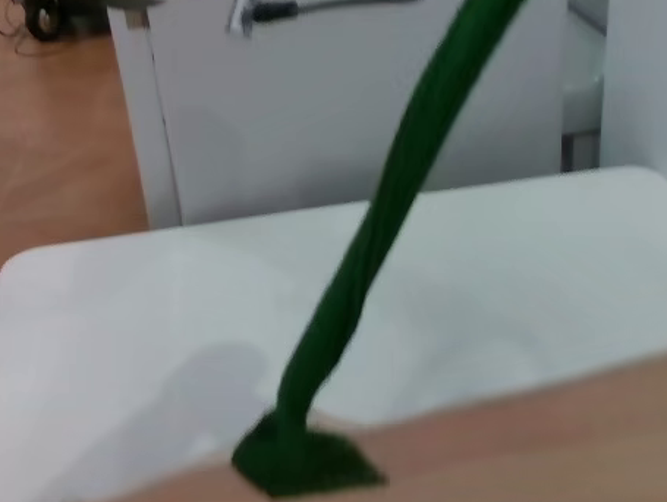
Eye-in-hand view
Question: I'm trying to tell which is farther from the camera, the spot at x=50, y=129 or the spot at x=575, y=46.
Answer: spot at x=50, y=129

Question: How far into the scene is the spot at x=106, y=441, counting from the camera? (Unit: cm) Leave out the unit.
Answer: 61.1

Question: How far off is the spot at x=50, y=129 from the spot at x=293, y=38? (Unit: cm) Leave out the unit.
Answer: 244.9

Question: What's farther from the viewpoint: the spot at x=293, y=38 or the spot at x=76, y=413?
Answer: spot at x=293, y=38

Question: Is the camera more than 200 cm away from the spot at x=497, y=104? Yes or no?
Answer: No

